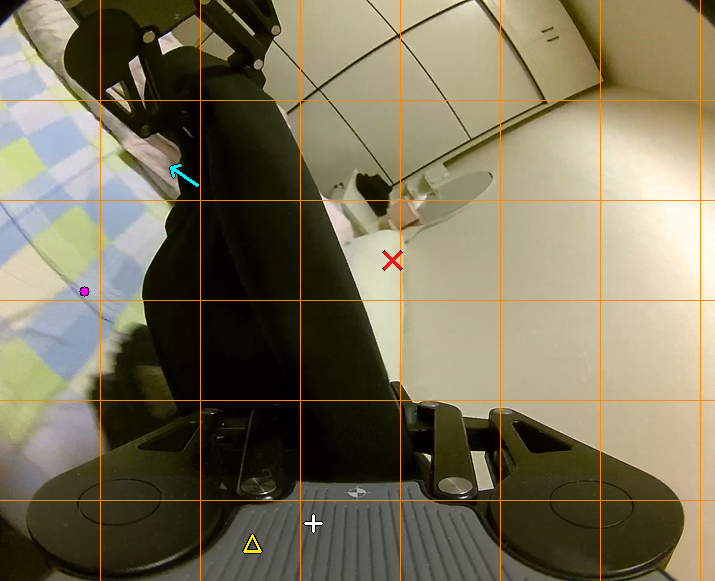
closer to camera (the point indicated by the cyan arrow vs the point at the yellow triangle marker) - the point at the yellow triangle marker
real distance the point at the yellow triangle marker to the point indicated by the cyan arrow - 0.953 m
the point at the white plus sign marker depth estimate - 0.048 m
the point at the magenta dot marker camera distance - 0.507 m
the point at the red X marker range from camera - 1.174 m
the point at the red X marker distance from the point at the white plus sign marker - 1.161 m
